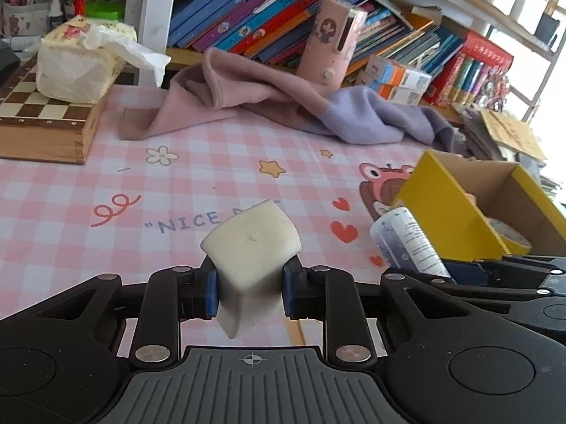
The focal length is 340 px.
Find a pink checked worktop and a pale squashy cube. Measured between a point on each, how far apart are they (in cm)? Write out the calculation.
Pink checked worktop: at (38, 222), depth ~ 28.4 cm
Pale squashy cube: at (251, 258), depth ~ 12.0 cm
Gap across the image ~ 21.1 cm
Depth gap = 28.4 - 12.0 = 16.4 cm
Straight-line distance = sqrt(gap across the image**2 + depth gap**2) = sqrt(21.1**2 + 16.4**2) = 26.7 cm
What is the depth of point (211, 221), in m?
0.350
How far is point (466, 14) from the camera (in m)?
0.803
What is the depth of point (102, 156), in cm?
38.2
